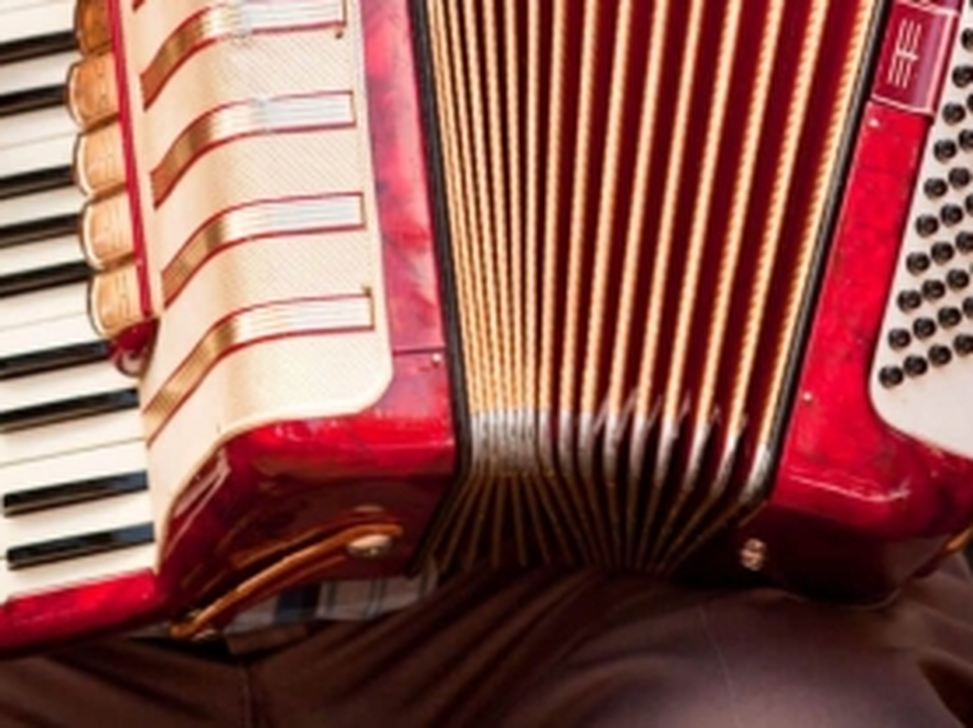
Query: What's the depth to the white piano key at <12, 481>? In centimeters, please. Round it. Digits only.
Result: 161
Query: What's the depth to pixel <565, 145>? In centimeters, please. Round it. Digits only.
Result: 156
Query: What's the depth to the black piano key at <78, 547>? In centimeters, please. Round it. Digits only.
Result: 159
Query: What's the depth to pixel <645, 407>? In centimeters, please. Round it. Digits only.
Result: 155
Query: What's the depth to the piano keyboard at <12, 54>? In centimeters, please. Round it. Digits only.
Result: 164
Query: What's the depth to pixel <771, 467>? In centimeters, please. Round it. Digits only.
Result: 155
